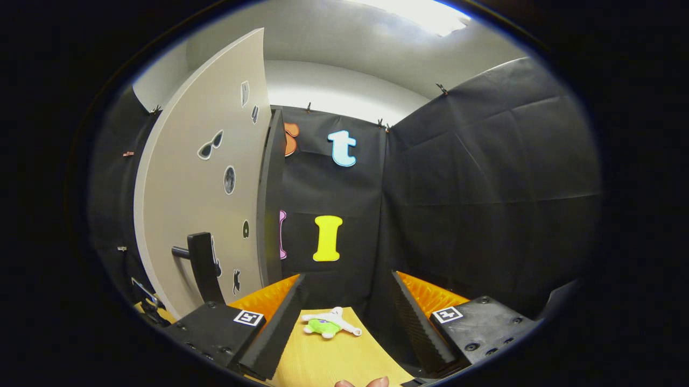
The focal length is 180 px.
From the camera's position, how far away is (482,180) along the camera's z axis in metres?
0.464

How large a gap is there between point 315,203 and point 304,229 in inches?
7.08

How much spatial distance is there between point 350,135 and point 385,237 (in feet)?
2.593

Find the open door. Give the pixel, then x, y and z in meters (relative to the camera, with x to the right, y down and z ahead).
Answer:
(204, 177), at (-0.143, -0.023, 0.130)

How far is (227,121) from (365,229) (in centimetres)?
103.1

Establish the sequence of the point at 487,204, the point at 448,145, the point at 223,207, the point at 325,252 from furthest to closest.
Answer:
the point at 325,252 → the point at 448,145 → the point at 487,204 → the point at 223,207

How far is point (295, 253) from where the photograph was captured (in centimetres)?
90.8

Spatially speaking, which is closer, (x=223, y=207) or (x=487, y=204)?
(x=223, y=207)

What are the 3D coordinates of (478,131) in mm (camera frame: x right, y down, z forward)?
(494, -279, 456)

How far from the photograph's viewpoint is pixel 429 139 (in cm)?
73.3

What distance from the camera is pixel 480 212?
46.6 centimetres

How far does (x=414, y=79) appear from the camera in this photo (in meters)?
1.246

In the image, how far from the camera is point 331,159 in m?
1.009

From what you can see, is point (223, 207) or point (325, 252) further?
point (325, 252)

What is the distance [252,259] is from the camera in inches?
12.24

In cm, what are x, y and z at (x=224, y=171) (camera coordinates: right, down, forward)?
(-15.6, -3.8, 18.1)

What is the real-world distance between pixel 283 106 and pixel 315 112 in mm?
213

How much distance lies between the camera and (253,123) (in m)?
0.265
